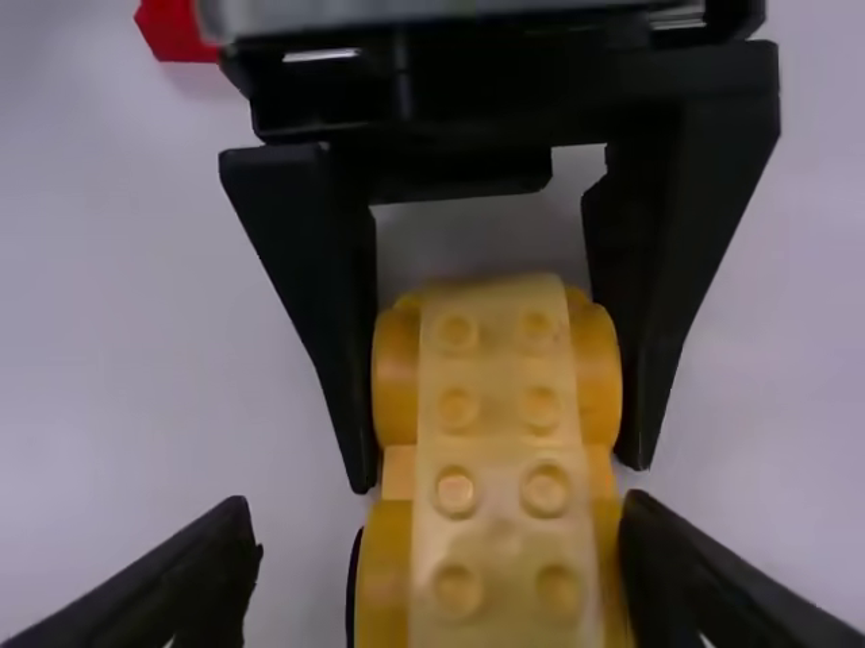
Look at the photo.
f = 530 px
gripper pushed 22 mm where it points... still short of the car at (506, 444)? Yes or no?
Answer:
no
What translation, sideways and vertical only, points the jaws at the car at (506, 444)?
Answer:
13 mm to the right; 10 mm up
